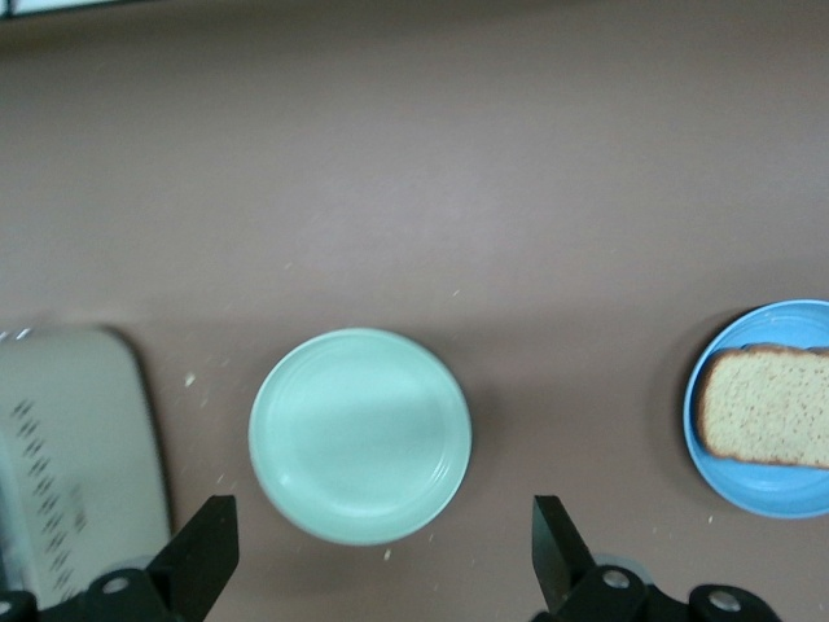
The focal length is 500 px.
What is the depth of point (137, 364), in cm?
47.1
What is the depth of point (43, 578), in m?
0.321
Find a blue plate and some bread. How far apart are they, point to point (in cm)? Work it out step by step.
Blue plate: at (767, 491), depth ≈ 46.3 cm
Bread: at (764, 394), depth ≈ 44.5 cm
Difference in the image plane ≈ 9.5 cm
Depth difference = 46.3 - 44.5 = 1.8 cm
Total distance = √(difference in the image plane² + depth difference²) = √(9.5² + 1.8²) = 9.7 cm
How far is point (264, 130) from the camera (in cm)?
45.0
